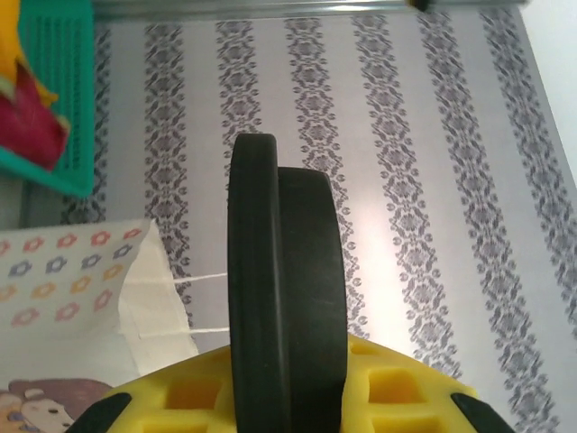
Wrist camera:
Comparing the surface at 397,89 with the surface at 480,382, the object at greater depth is the surface at 397,89.
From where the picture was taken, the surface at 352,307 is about 56.6 cm away.
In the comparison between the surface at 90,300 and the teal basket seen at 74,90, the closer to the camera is the surface at 90,300.
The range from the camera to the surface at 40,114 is 42.7 cm.
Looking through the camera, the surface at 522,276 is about 59.6 cm away.
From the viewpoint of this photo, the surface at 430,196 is 62.2 cm away.
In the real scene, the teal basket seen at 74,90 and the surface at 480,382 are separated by 78.2 cm, point to point.
